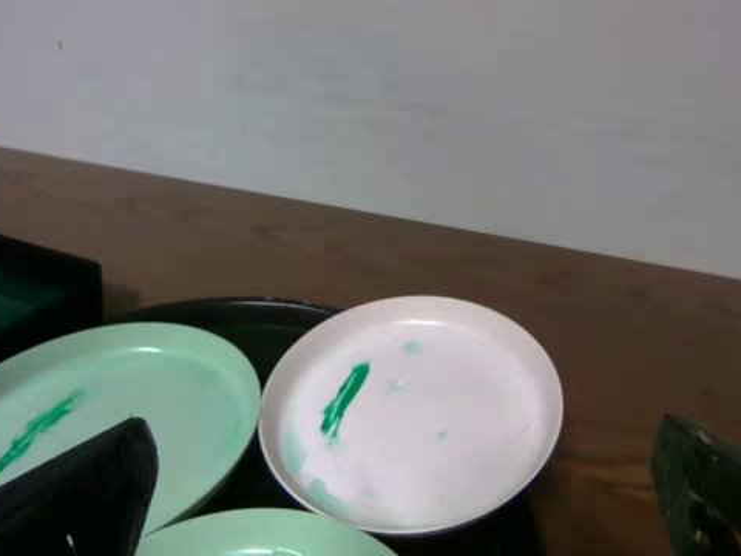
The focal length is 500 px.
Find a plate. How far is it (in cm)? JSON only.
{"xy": [414, 396], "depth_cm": 33.2}
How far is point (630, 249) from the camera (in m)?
0.578
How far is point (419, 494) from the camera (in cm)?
27.6
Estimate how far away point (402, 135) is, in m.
0.598
